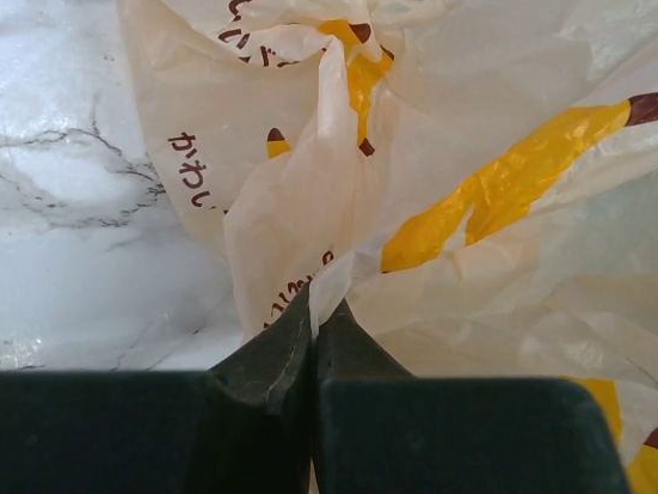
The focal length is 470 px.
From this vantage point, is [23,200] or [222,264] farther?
[222,264]

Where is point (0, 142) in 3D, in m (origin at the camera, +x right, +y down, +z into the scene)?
(-0.132, -0.042, 0.189)

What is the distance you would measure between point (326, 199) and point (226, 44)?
85mm

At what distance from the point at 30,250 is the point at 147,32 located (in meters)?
0.105

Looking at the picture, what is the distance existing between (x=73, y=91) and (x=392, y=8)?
5.83 inches

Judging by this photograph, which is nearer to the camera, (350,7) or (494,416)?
(494,416)

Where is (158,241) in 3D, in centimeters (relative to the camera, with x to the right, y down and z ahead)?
(-7.9, -0.3, 21.8)

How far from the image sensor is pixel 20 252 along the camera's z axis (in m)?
0.196

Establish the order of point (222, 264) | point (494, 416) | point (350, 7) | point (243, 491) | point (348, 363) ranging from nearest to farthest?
point (494, 416), point (243, 491), point (348, 363), point (350, 7), point (222, 264)

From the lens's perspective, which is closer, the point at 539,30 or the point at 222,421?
the point at 222,421

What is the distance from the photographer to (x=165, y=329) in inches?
8.85

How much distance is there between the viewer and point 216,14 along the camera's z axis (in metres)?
0.197

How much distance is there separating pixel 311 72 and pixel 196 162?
67mm

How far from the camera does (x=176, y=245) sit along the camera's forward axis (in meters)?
0.222

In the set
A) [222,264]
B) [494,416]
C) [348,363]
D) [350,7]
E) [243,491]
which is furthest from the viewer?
[222,264]

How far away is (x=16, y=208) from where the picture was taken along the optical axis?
0.194 metres

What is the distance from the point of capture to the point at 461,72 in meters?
0.222

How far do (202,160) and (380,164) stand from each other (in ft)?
0.263

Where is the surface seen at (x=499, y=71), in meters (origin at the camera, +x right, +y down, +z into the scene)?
(0.082, -0.084, 0.219)

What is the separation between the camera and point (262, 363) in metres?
0.086

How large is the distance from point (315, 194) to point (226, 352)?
10.8 centimetres

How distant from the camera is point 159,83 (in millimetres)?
203

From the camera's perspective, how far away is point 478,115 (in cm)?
21.9
